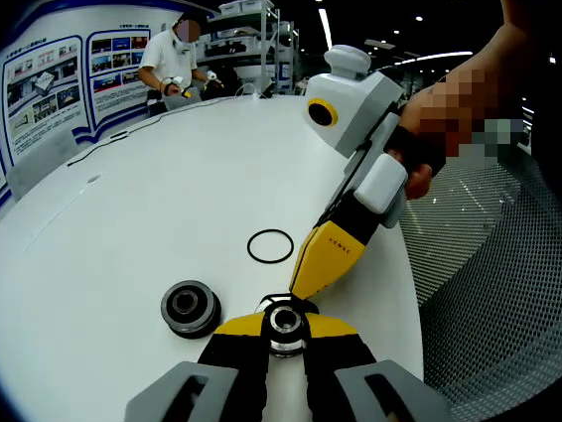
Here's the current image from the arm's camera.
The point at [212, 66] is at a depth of 2190 mm.
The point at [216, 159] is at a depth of 379 mm.
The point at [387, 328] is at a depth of 127 mm.
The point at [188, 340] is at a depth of 120 mm.
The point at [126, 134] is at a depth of 671 mm.
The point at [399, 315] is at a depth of 135 mm.
